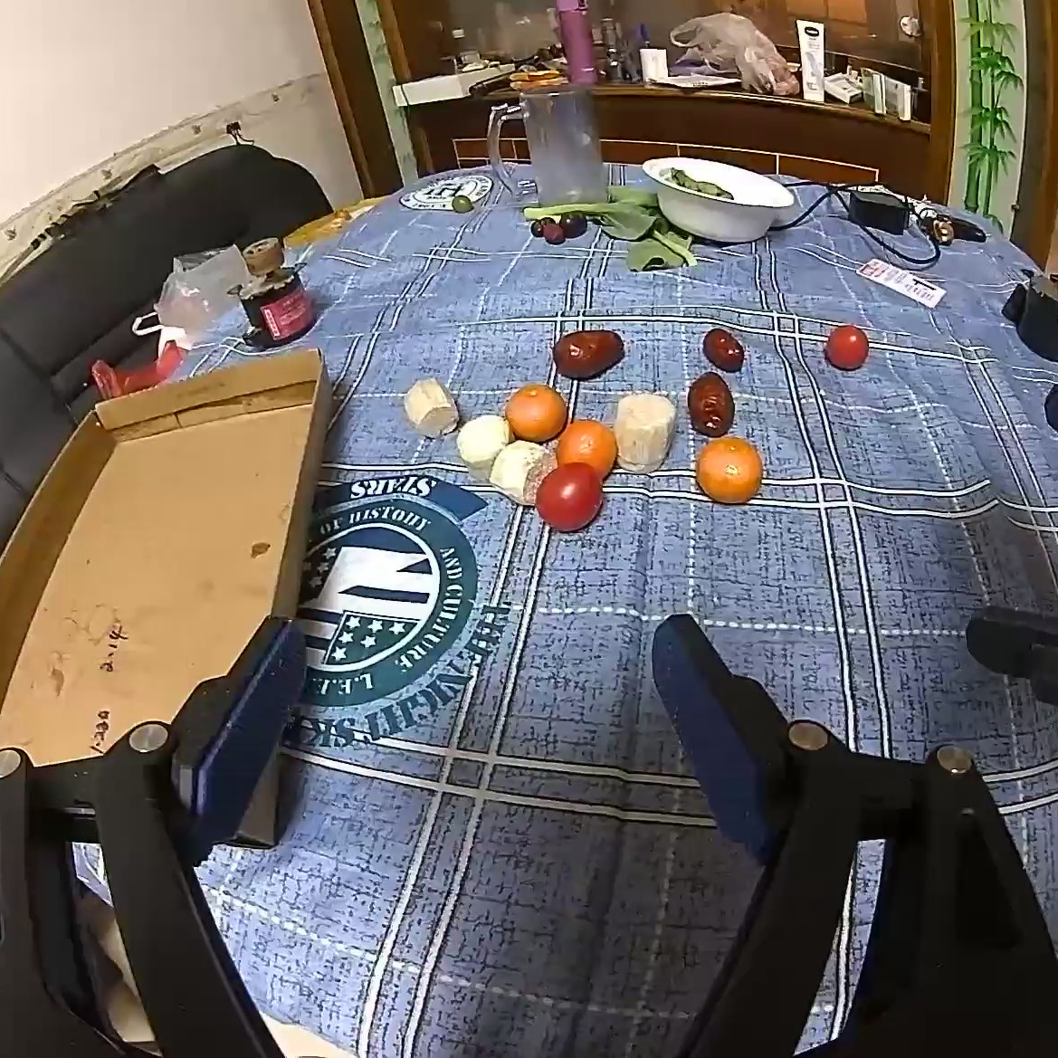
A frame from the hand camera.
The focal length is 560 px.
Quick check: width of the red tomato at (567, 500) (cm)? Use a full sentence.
From the image, the width of the red tomato at (567, 500) is estimated at 3.1cm.
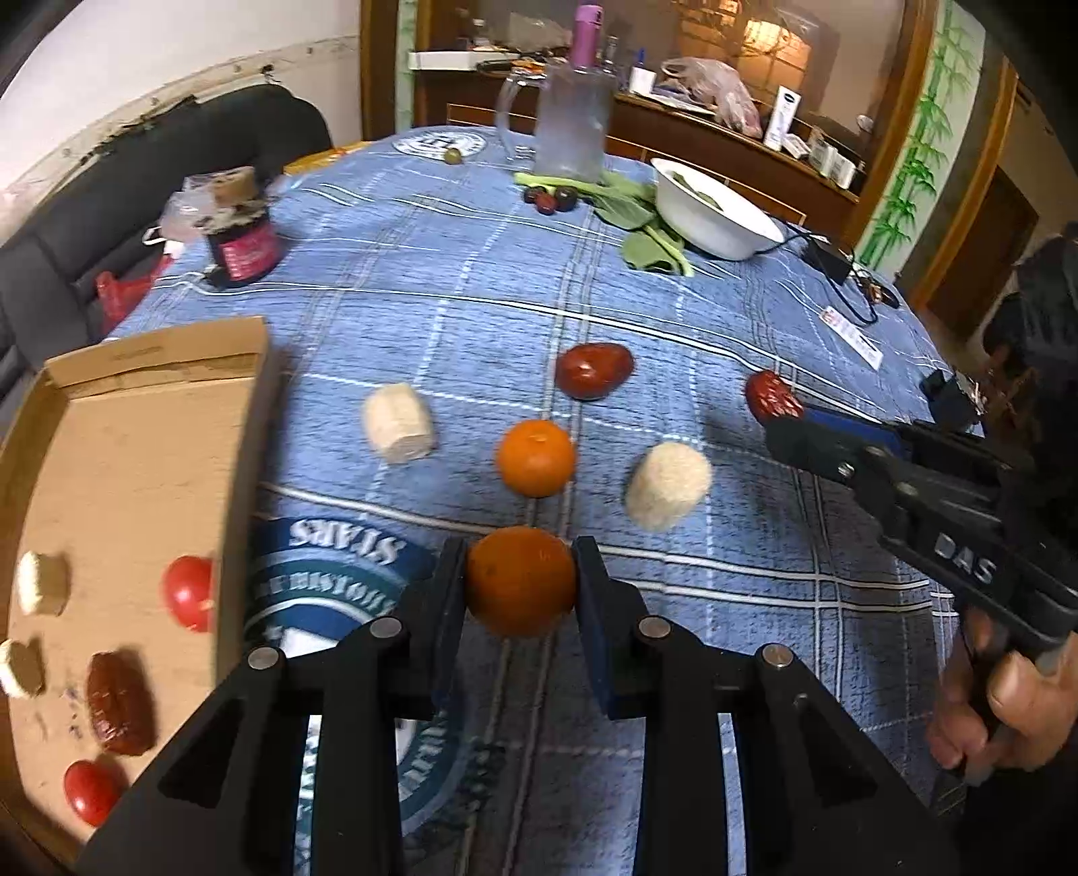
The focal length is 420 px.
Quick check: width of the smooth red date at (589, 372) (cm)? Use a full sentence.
From the image, the width of the smooth red date at (589, 372) is estimated at 2.9cm.
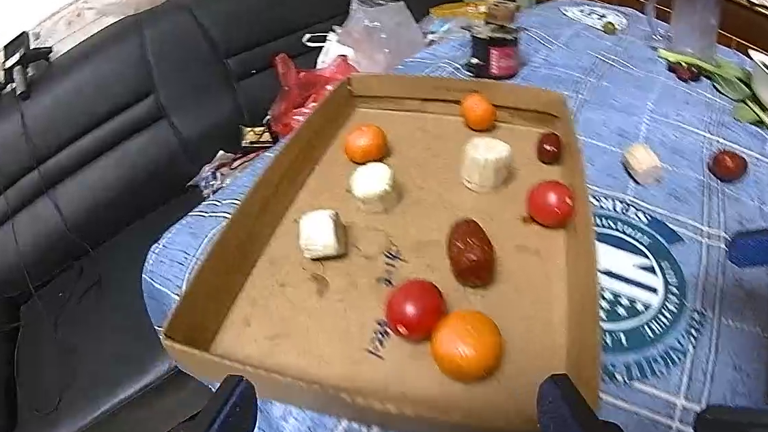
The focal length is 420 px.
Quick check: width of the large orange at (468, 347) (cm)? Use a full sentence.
From the image, the width of the large orange at (468, 347) is estimated at 3.3cm.
